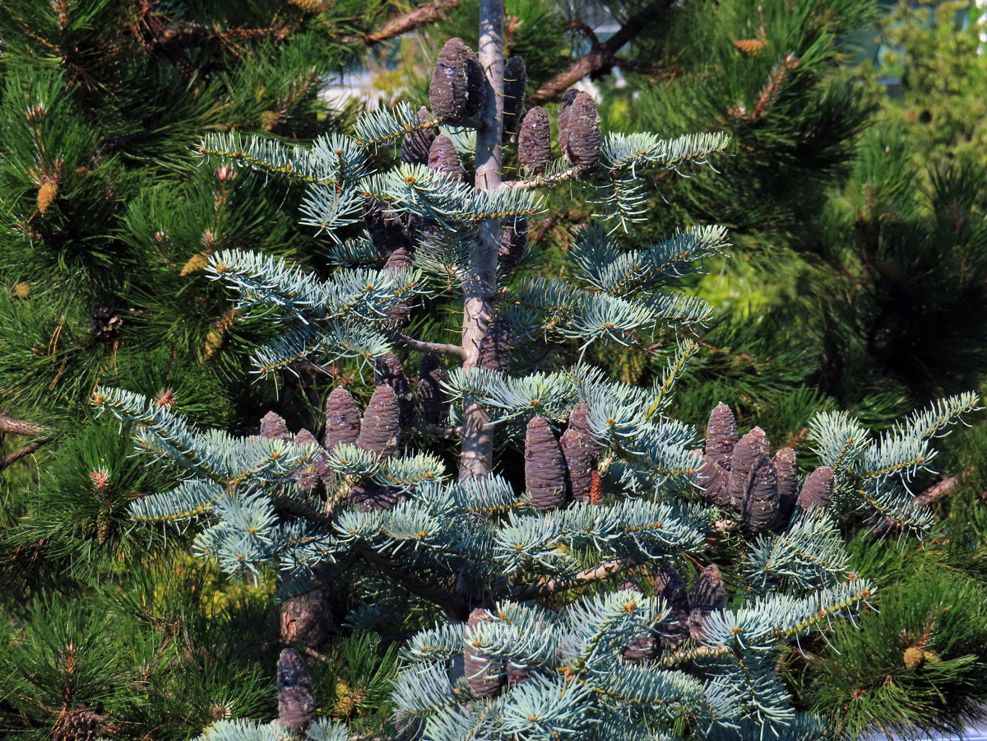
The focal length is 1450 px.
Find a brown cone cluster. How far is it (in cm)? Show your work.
Position in the image: (756, 476)
Endpoints: (706, 443), (827, 505)
Size in pixels = sqrt((827 - 706)^2 + (505 - 443)^2) = 136 px
Physical size ≈ 14.0 cm
Depth = focal length * physical size / size in pixels = 1450 * 14.0 / 136 = 149.3 cm
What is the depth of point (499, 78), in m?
1.594
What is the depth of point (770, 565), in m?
1.460
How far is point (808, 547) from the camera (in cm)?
145.3
